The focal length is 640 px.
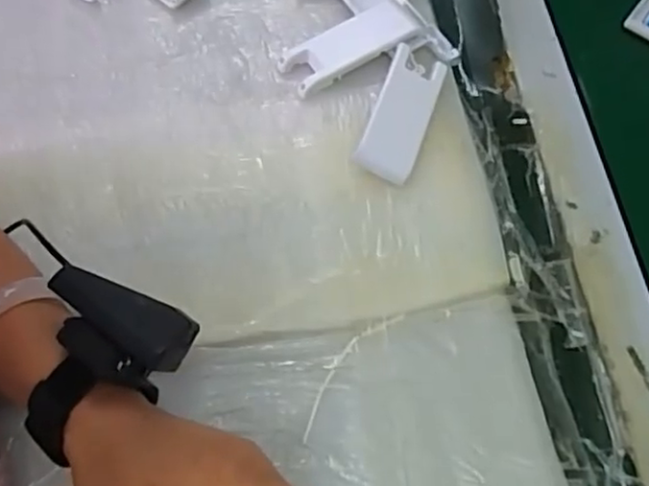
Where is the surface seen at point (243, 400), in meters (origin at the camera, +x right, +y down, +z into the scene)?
(-0.048, 0.092, 0.380)

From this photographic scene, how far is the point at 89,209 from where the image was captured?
40.8 cm

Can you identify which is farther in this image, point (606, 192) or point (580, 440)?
point (606, 192)

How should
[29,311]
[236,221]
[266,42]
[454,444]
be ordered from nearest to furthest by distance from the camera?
[29,311] → [454,444] → [236,221] → [266,42]

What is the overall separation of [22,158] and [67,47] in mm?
103

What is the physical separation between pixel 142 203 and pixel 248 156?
7.7 centimetres

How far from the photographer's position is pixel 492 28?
0.49 metres

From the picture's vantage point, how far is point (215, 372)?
381 mm

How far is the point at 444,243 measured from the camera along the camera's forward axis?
1.367 ft

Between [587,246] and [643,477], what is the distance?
140 mm

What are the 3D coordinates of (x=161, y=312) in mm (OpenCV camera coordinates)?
(-77, 33, 298)

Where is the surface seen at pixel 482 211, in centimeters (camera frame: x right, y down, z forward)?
(10.3, -2.1, 43.3)

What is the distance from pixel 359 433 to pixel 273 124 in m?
0.21

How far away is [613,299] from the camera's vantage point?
1.388 feet

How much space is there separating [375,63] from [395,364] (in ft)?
0.71

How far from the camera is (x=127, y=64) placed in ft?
1.50

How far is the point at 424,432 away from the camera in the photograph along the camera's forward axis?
0.38m

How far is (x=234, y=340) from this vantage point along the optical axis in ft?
1.26

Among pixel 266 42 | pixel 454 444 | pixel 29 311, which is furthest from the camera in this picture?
pixel 266 42

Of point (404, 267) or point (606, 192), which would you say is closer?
point (404, 267)

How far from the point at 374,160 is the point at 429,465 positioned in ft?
0.62

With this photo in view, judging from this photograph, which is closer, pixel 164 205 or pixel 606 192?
pixel 164 205

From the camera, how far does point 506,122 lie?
0.47 m
